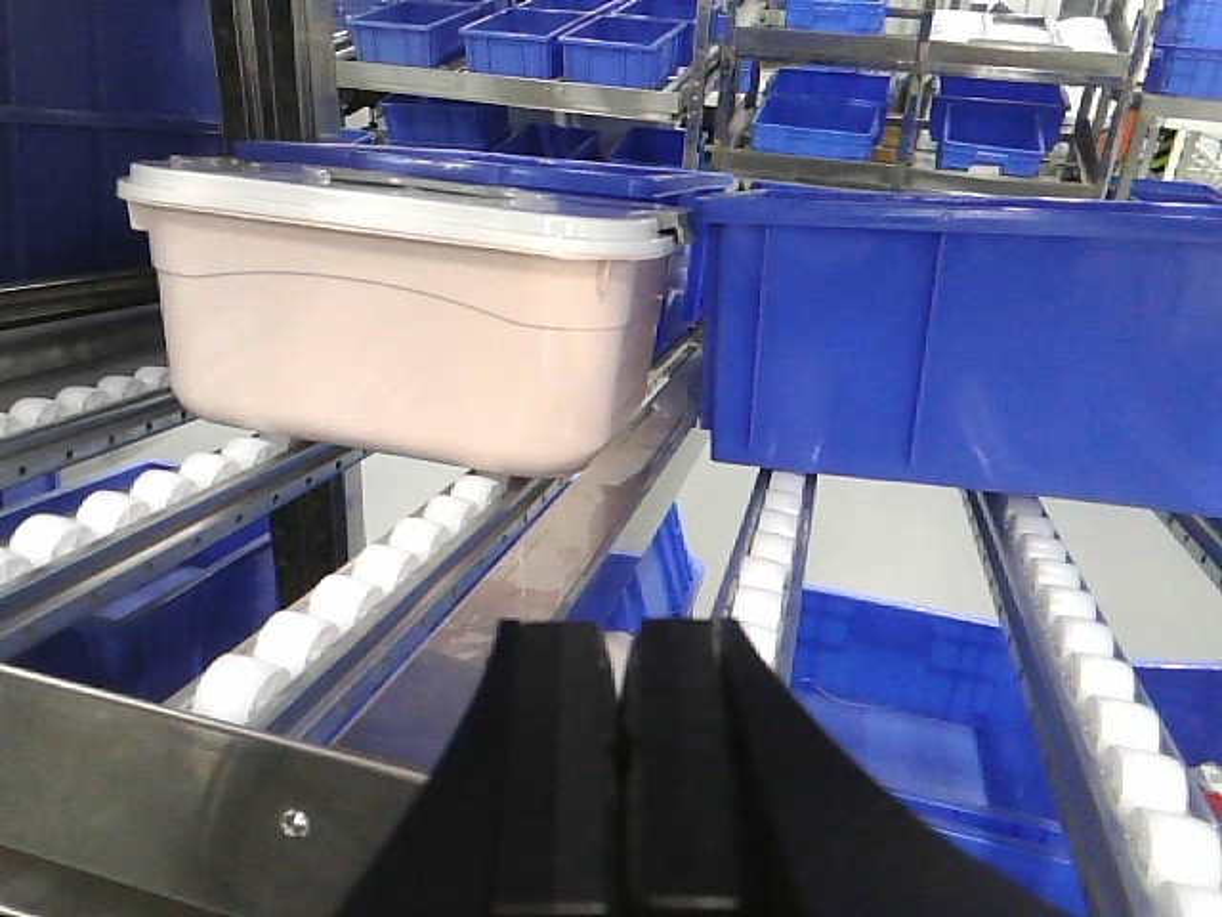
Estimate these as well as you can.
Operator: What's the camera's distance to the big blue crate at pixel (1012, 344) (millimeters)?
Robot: around 551 millimeters
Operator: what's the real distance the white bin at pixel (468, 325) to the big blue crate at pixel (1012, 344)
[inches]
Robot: around 12.3 inches
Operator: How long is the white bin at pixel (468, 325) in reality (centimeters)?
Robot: around 28.5 centimeters
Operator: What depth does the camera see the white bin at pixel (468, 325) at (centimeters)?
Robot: around 50.1 centimeters
